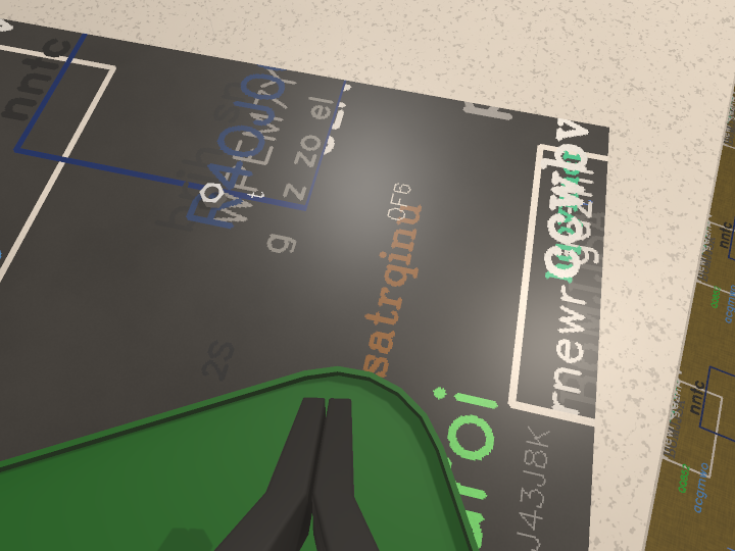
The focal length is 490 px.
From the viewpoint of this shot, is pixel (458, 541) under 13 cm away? No
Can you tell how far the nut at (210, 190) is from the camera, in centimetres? 22 cm
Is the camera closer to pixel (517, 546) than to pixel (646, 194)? Yes
